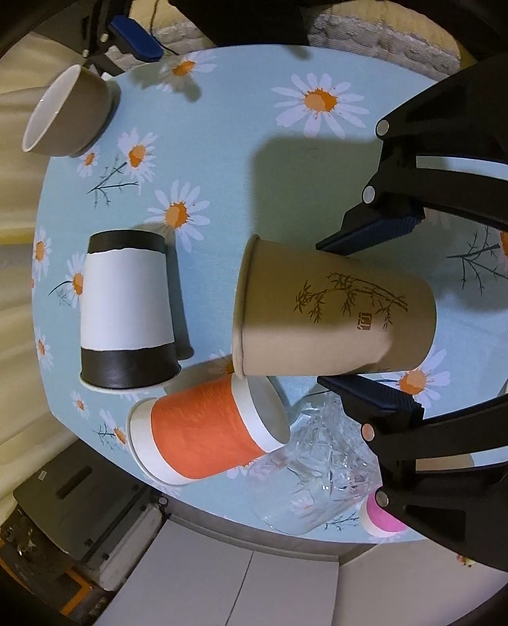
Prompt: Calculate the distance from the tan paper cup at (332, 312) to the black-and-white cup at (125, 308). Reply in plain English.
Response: It's about 10.6 centimeters.

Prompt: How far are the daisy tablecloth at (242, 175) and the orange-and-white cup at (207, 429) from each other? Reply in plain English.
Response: Approximately 15.7 centimeters.

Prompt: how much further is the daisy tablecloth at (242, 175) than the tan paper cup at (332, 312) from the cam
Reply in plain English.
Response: The daisy tablecloth at (242, 175) sits 5.4 centimeters further back.

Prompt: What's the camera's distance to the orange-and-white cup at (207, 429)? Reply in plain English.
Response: 11.9 centimeters from the camera.

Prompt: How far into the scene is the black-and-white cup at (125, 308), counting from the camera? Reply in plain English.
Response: Around 11.8 centimeters.

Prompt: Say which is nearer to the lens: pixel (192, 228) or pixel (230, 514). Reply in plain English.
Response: Pixel (192, 228) is nearer.

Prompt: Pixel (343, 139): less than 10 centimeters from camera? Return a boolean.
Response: False

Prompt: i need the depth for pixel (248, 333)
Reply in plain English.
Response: 8.6 centimeters or so.

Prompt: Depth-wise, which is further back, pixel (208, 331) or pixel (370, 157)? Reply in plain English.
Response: Pixel (208, 331), by depth.

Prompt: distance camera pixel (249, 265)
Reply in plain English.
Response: Estimated at 8.8 centimeters.

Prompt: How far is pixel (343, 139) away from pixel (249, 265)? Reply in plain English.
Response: About 11.6 centimeters.

